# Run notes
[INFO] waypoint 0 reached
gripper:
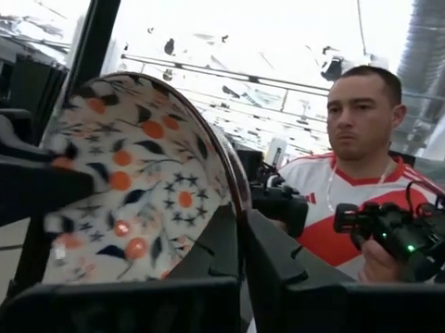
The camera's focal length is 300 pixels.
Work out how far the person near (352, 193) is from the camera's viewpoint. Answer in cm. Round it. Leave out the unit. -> 78
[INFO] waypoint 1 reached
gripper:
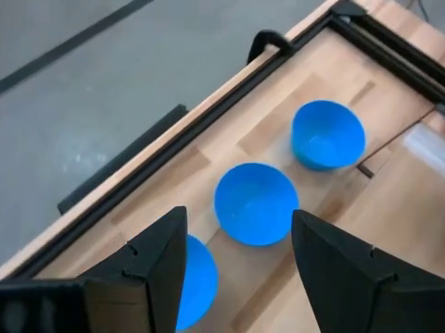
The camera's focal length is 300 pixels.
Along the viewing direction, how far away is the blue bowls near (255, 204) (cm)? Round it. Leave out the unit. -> 47
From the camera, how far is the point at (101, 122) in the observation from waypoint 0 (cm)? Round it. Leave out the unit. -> 17
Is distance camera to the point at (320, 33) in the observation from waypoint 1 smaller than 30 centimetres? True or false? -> False
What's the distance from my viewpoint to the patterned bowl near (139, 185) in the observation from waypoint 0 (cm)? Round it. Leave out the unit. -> 18
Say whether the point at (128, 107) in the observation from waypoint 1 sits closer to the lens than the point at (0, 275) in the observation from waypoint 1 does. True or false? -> False
